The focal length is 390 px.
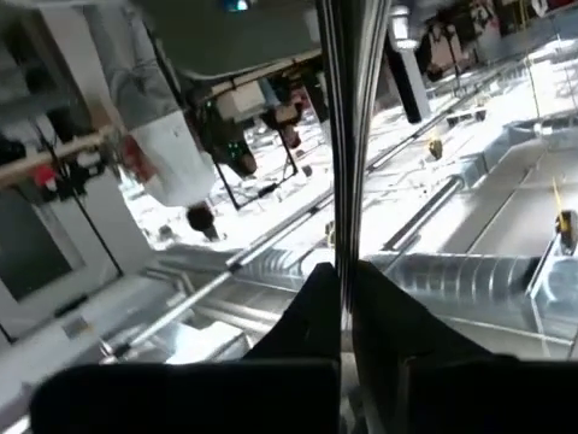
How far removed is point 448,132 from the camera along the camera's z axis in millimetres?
4768

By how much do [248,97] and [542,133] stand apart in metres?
3.043

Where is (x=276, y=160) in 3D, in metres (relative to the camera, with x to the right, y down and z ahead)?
(-0.131, -0.597, 4.159)

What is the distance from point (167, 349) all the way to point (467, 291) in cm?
268.4

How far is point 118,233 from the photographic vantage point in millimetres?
3581

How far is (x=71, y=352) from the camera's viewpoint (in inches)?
134.27

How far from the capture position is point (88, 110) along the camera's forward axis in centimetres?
264.1

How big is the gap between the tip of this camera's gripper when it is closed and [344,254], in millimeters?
16

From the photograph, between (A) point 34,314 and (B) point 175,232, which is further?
(B) point 175,232

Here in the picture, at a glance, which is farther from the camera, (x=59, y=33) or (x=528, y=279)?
(x=59, y=33)

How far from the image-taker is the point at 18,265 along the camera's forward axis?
3.047 m

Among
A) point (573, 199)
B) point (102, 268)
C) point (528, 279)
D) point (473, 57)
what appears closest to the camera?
point (528, 279)

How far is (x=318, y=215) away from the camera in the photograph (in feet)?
15.203

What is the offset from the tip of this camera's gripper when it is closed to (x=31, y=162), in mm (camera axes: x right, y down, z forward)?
(-1570, -351, 2273)

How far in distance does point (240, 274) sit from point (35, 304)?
1.803 meters

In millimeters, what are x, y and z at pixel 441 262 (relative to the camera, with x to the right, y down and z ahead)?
(924, 273, 2335)

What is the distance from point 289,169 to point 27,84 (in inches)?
94.52

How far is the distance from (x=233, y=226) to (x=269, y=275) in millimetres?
672

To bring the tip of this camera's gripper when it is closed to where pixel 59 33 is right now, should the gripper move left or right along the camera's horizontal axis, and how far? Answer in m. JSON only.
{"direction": "left", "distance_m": 1.561}

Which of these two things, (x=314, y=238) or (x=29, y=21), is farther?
(x=314, y=238)

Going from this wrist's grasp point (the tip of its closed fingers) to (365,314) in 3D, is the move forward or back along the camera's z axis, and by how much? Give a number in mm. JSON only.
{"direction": "back", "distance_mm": 33}

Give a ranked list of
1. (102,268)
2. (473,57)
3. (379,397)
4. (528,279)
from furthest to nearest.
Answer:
(473,57) > (102,268) > (528,279) > (379,397)

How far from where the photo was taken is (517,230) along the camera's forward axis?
2.898 metres

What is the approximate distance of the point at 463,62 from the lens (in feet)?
15.189

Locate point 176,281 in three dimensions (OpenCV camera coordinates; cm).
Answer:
(-114.1, 65.4, 399.1)

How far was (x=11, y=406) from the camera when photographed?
124.71 inches

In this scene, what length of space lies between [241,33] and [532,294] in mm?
2104
